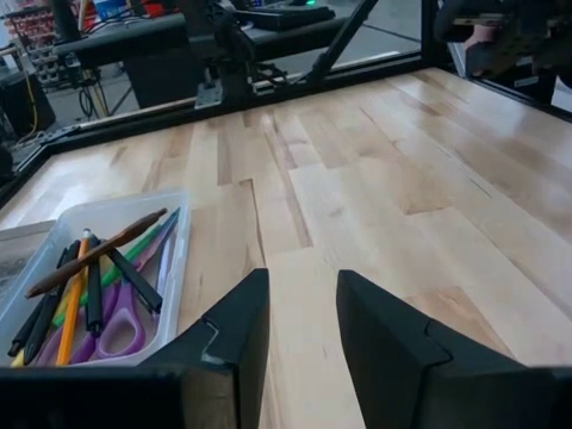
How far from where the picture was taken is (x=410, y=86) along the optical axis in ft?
2.14

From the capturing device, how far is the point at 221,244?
367 mm

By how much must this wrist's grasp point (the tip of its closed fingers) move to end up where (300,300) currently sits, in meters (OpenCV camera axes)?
(0.006, 0.045, 0.180)

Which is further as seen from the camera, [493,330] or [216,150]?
[216,150]

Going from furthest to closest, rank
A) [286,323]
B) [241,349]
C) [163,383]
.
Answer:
[286,323] > [241,349] > [163,383]

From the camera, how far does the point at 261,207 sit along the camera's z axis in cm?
41.4

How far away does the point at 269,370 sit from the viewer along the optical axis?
24.4cm

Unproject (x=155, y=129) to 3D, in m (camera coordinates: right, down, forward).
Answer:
(-0.240, -0.156, 0.698)

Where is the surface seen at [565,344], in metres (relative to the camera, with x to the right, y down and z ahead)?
(0.161, 0.075, 0.227)

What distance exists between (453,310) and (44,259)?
1.152 ft

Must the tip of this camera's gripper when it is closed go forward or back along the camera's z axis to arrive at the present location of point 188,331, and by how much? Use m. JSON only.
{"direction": "back", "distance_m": 0.041}

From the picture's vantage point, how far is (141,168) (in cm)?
56.0

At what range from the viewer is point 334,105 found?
64.0cm

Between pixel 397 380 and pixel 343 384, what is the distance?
17.5cm

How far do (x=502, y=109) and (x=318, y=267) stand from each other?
0.37 m

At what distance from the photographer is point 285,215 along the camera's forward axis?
1.300 feet

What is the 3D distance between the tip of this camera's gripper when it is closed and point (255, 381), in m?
0.04

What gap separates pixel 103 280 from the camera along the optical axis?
320 millimetres

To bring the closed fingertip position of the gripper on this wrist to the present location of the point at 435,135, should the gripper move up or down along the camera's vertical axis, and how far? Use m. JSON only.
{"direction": "up", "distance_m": 0.119}

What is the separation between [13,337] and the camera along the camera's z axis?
0.932 feet

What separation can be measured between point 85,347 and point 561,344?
303 millimetres

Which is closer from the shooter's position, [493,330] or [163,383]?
[163,383]

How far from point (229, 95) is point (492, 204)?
503 millimetres

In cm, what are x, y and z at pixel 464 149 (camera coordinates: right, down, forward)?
(20.1, -7.4, 44.6)

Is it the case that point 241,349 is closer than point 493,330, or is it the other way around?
point 241,349

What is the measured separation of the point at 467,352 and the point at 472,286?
0.784ft

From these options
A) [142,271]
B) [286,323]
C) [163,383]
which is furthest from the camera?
[142,271]
